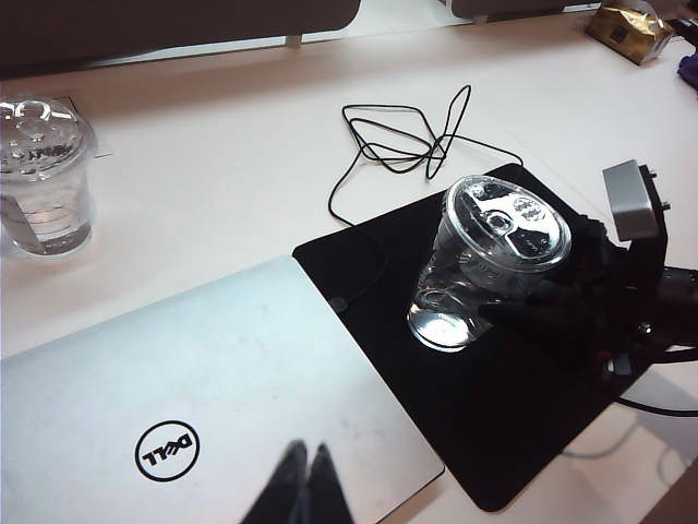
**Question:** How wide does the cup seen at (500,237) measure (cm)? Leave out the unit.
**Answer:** 7.9

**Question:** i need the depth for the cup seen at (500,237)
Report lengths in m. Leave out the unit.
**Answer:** 0.343

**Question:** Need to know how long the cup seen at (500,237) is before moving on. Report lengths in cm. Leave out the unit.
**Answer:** 14.5

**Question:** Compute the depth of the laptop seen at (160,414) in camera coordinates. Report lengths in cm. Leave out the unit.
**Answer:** 34.8

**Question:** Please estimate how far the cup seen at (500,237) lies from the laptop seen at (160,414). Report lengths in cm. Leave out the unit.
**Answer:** 26.6

